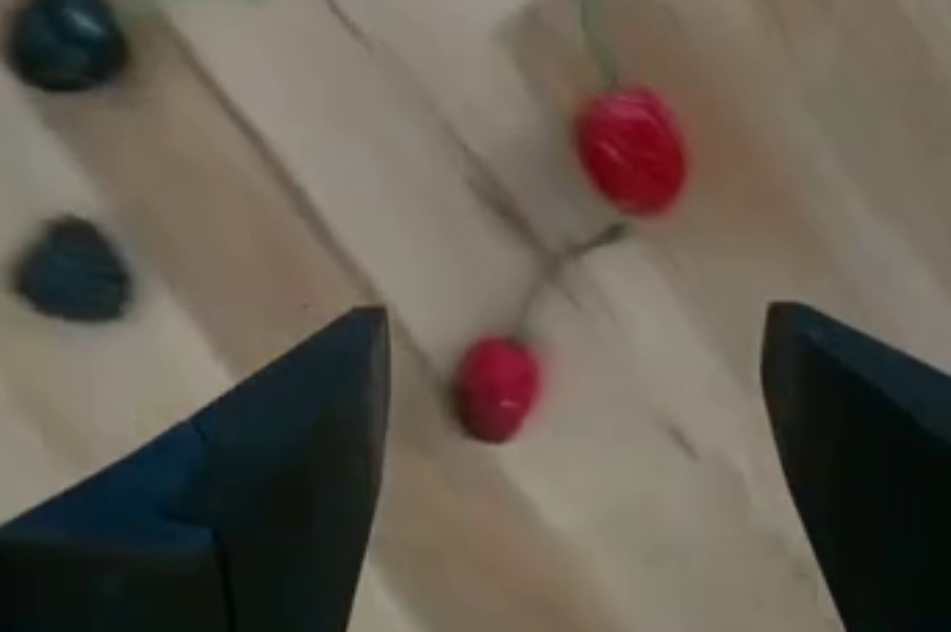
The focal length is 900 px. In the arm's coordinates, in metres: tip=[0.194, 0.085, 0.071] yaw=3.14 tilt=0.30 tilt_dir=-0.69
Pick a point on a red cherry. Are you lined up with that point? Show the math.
Red cherry: pixel (630, 145)
Where the gripper would land: (640, 220)
Offset right in the image ≈ -0.002 m
Offset up in the image ≈ 0.016 m
Image right, in the arm's axes = (cos(yaw), sin(yaw)) = (cos(3.14), sin(3.14)) = (-1.000, 0.002)
Image up, in the arm's axes = (-sin(yaw), cos(yaw)) = (-0.002, -1.000)
Move = offset right · image right + offset up · image up = -0.002 · (-1.000, 0.002) + 0.016 · (-0.002, -1.000) = (0.002, -0.016) m
Goal = tip + move = (0.194, 0.085) + (0.002, -0.016) = (0.196, 0.069) m
Length of the move = √(0.002² + (-0.016)²) = 0.016 m
Lined up (within 0.02 m)? 0.016 < 0.02, so yes
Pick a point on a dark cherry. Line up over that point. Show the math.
Dark cherry: pixel (62, 34)
Where the gripper would land: (640, 220)
Offset right in the image ≈ -0.120 m
Offset up in the image ≈ 0.037 m
Image right, in the arm's axes = (cos(yaw), sin(yaw)) = (cos(3.14), sin(3.14)) = (-1.000, 0.002)
Image up, in the arm's axes = (-sin(yaw), cos(yaw)) = (-0.002, -1.000)
Move = offset right · image right + offset up · image up = -0.120 · (-1.000, 0.002) + 0.037 · (-0.002, -1.000) = (0.120, -0.037) m
Goal = tip + move = (0.194, 0.085) + (0.120, -0.037) = (0.314, 0.048) m
Length of the move = √(0.120² + (-0.037)²) = 0.126 m
Lined up to begin with (within 0.02 m)? 0.126 ≥ 0.02, so no
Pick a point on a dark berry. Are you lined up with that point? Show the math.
Dark berry: pixel (70, 273)
Where the gripper would land: (640, 220)
Offset right in the image ≈ -0.123 m
Offset up in the image ≈ -0.015 m
Image right, in the arm's axes = (cos(yaw), sin(yaw)) = (cos(3.14), sin(3.14)) = (-1.000, 0.002)
Image up, in the arm's axes = (-sin(yaw), cos(yaw)) = (-0.002, -1.000)
Move = offset right · image right + offset up · image up = -0.123 · (-1.000, 0.002) + (-0.015) · (-0.002, -1.000) = (0.123, 0.015) m
Goal = tip + move = (0.194, 0.085) + (0.123, 0.015) = (0.317, 0.100) m
Length of the move = √(0.123² + 0.015²) = 0.124 m
Lined up (within 0.02 m)? 0.124 ≥ 0.02, so no
